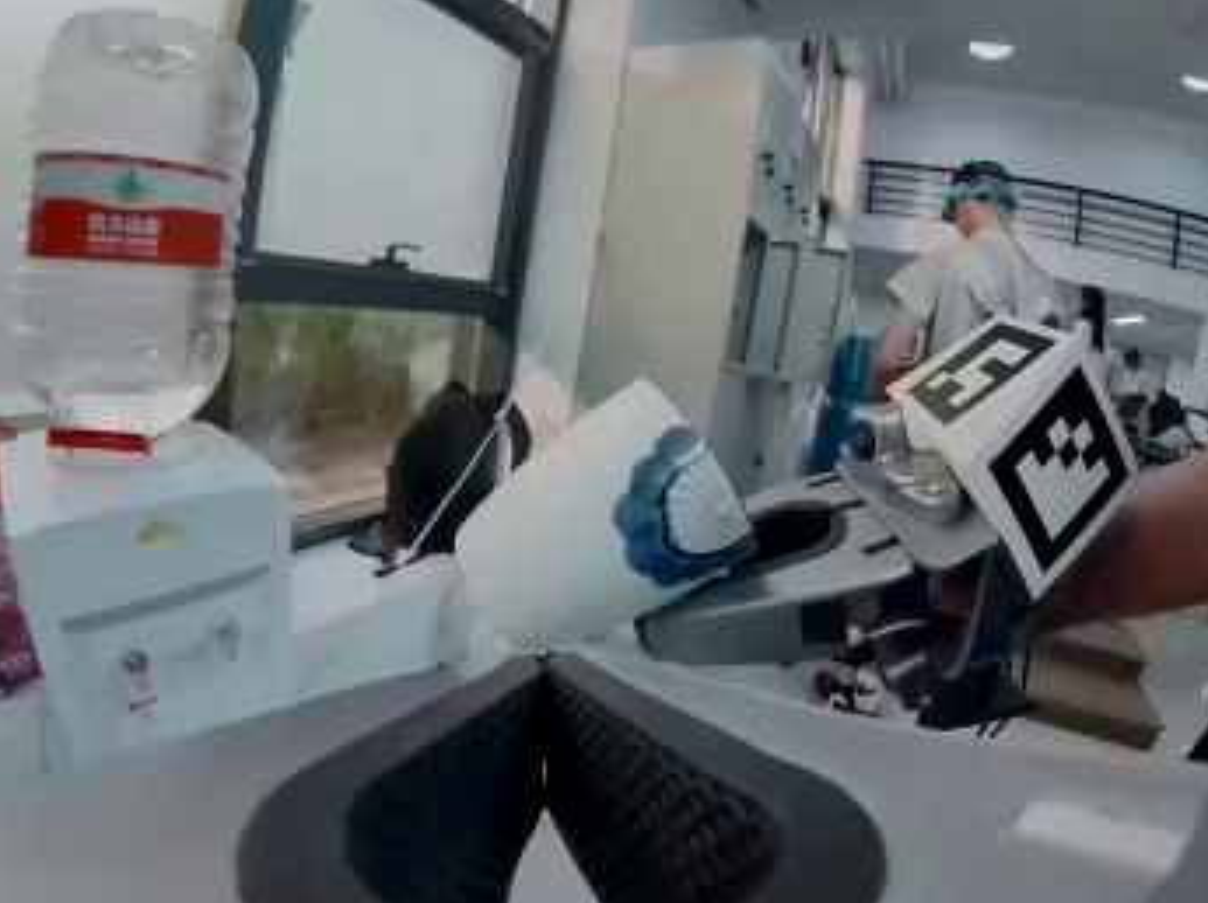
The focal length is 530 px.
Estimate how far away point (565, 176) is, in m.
1.560
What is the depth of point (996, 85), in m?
4.146
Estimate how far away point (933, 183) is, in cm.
502.2
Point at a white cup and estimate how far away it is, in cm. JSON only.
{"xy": [625, 516], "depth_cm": 16.6}
